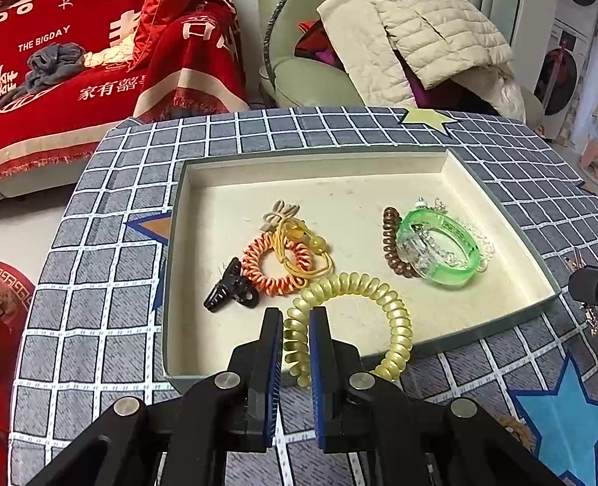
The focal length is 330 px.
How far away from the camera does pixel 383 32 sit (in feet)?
2.06

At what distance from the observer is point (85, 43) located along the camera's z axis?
101.5 cm

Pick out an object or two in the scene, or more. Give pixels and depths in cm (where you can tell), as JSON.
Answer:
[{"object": "brown spiral tie", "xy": [390, 246]}, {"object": "green armchair", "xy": [293, 30], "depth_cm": 96.1}, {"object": "grey tray", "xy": [478, 216], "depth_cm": 30.0}, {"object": "green bangle", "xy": [445, 245]}, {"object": "orange spiral tie", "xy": [275, 266]}, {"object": "red sofa", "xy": [44, 46]}]

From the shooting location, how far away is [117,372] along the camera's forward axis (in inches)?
7.23

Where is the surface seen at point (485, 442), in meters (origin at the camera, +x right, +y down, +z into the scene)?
(0.042, 0.045, 0.055)

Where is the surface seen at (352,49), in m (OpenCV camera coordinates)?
(0.132, -0.469, 0.690)

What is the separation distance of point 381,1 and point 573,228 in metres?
0.70

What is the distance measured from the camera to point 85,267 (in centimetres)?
23.8

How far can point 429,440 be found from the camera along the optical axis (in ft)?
0.21

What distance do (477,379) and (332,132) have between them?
33.4cm

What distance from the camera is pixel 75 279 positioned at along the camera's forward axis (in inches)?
8.99

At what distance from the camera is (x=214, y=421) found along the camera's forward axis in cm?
6.5

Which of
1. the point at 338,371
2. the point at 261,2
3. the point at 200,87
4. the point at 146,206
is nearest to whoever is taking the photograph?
the point at 338,371

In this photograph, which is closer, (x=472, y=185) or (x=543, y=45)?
(x=472, y=185)

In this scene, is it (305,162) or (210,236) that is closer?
(210,236)

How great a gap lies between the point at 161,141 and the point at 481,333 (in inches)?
15.97

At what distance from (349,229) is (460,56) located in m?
0.57

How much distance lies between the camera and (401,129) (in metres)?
0.43
